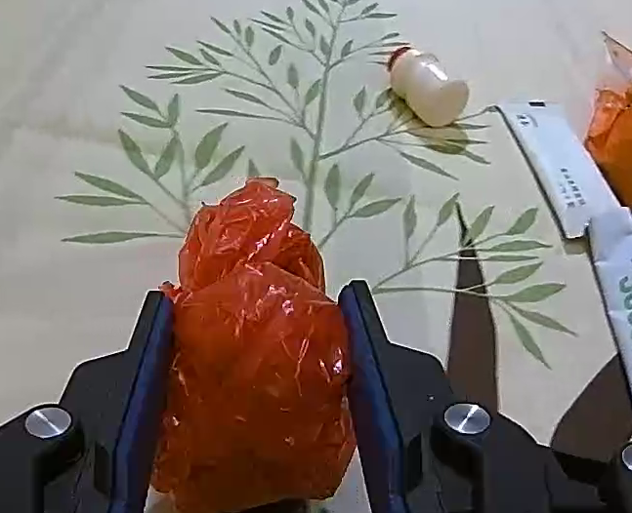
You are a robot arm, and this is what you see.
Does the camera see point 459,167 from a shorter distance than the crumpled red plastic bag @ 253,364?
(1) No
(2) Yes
1

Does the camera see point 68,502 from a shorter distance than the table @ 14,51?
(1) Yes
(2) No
1

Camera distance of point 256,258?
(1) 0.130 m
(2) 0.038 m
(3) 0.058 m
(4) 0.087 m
1

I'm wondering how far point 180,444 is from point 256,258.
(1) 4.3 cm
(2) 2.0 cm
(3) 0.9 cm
1

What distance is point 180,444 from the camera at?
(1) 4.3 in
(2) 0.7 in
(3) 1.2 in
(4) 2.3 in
1

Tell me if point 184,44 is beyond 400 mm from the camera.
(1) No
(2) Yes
1

